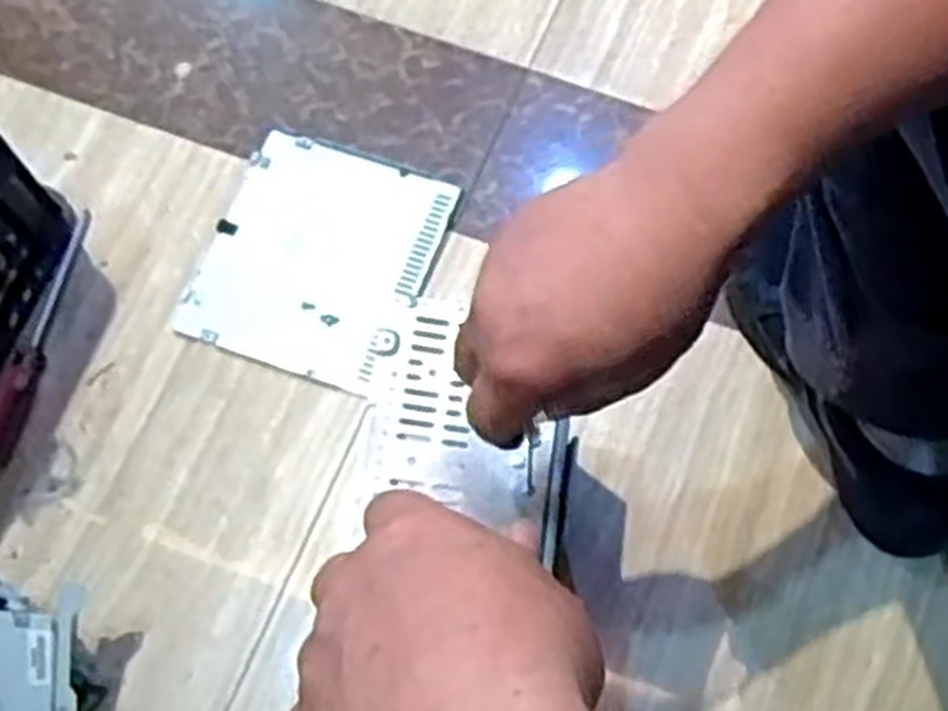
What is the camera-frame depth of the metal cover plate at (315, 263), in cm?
75.6
